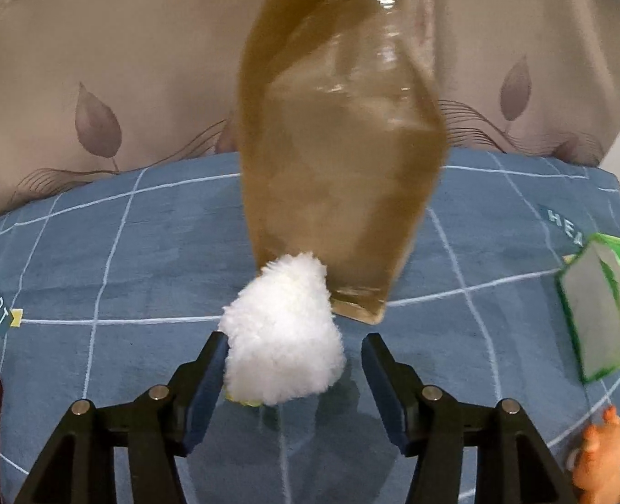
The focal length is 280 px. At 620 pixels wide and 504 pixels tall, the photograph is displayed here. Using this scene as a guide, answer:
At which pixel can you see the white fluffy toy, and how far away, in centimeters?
(284, 333), 10.7 centimeters

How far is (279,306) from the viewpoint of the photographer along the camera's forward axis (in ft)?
0.37

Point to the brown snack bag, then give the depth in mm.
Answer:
(337, 138), 77 mm

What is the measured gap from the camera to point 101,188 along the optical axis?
22.5cm

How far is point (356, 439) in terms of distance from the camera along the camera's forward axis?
115 millimetres

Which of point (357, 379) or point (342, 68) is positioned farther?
point (357, 379)

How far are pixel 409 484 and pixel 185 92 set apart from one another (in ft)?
1.03

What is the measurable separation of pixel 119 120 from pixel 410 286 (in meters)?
0.29

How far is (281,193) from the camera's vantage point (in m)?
0.10

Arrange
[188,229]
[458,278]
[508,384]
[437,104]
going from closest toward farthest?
[437,104] → [508,384] → [458,278] → [188,229]

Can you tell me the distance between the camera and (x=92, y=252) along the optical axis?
0.18m

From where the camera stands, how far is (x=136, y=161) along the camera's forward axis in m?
0.24

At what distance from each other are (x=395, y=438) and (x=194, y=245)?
16.8cm

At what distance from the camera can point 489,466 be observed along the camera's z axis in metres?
0.05

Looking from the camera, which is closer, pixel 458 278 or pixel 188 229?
pixel 458 278

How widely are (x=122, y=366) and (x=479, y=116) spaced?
38.9 cm

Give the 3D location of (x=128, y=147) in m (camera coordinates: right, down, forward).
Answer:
(-0.181, -0.108, 0.227)

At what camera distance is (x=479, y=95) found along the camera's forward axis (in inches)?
8.79

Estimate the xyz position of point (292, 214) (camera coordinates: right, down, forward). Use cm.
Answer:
(-0.6, -1.4, 10.7)
